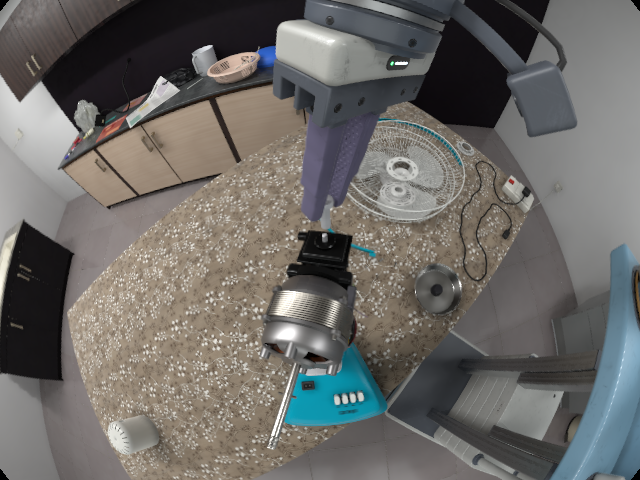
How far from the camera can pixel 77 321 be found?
0.607 meters

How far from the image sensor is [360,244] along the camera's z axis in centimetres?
70.2

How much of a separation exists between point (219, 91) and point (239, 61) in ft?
1.078

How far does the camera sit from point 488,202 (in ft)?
2.449

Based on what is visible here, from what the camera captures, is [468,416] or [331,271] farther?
[468,416]

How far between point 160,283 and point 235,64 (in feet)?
4.626

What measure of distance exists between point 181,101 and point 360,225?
4.320 feet

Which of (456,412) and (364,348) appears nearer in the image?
(364,348)

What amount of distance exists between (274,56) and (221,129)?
23.56 inches

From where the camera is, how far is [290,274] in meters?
0.231

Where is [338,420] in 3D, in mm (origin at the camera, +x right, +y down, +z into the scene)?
(44, 428, 448)

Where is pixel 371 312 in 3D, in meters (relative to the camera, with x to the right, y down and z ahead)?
(0.140, 0.198, 0.615)

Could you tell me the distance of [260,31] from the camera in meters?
1.134

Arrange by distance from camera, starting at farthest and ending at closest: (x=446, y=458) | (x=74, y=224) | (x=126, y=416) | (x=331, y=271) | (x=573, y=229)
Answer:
(x=74, y=224)
(x=573, y=229)
(x=446, y=458)
(x=126, y=416)
(x=331, y=271)

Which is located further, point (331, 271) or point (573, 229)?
point (573, 229)

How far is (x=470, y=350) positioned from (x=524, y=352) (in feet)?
2.272

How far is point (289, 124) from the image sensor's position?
145.0cm

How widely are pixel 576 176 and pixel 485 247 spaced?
175.4 cm

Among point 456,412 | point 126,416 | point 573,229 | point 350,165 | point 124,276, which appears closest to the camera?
point 350,165

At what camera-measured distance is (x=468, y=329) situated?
123.5 cm

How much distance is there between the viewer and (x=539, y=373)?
0.422 m

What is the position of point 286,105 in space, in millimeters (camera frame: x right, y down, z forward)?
(-209, -841, 1308)

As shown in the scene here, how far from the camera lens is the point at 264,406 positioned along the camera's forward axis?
515 mm
